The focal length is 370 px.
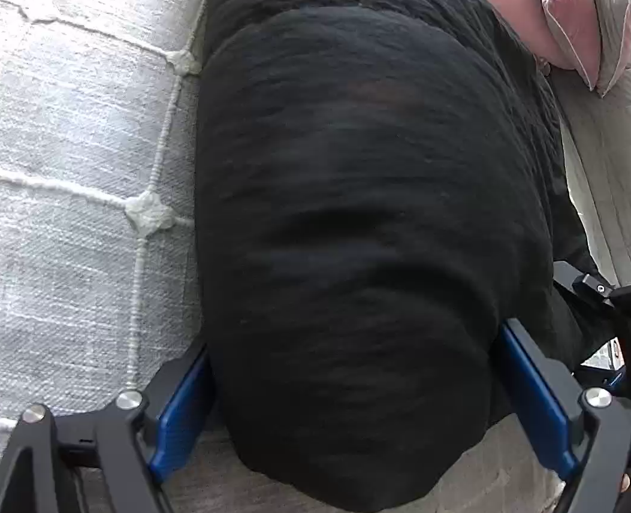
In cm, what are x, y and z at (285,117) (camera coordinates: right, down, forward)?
(-0.7, -3.2, 8.1)

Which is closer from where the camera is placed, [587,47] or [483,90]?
[483,90]

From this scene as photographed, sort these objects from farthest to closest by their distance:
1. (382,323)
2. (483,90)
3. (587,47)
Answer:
(587,47) > (483,90) > (382,323)

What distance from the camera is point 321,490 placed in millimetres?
76

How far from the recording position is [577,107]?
2.872 ft

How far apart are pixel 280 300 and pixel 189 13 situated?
0.140 metres

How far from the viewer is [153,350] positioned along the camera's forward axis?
0.096 m

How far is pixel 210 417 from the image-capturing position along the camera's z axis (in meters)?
0.101

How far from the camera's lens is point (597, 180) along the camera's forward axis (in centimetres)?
81.5

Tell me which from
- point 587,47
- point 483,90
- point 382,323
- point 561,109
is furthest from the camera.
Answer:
point 561,109

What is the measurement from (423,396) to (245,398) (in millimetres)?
41

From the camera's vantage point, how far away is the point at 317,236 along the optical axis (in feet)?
0.252

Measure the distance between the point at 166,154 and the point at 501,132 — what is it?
0.109 metres

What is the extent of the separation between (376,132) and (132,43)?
10.6 centimetres

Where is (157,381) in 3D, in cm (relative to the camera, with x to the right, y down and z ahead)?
(-4.0, 3.1, 8.3)

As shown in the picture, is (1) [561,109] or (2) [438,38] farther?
(1) [561,109]

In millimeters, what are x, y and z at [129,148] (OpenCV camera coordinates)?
(-62, -33, 106)

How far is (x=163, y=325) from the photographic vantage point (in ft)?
0.330

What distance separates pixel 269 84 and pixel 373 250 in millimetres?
48

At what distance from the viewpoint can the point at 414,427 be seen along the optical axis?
3.03 inches

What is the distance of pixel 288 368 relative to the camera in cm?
7.5

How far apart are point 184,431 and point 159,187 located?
2.89 inches

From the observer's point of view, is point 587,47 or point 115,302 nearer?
point 115,302
